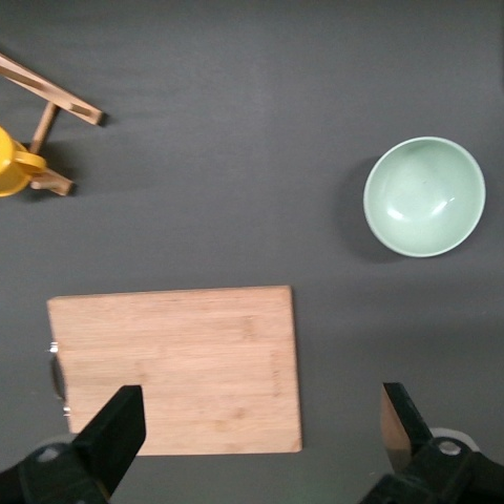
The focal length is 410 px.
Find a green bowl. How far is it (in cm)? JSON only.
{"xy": [425, 188], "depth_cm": 50.3}
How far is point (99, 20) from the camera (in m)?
0.495
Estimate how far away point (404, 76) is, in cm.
48.9
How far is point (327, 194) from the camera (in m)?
0.518
